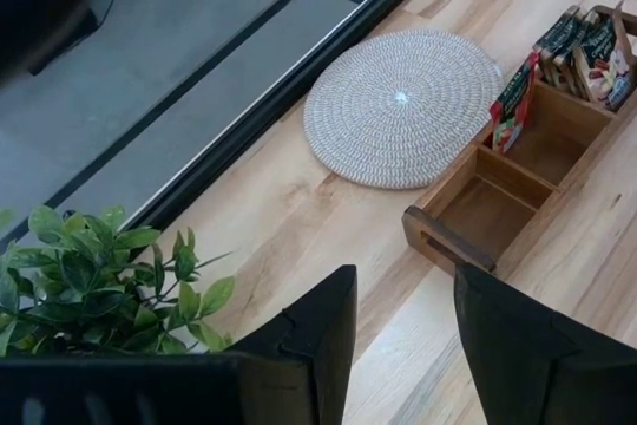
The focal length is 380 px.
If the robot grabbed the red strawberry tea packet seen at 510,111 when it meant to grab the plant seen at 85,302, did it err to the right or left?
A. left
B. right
B. right
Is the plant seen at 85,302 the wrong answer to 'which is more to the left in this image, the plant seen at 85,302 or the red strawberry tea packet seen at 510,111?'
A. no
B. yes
A. no
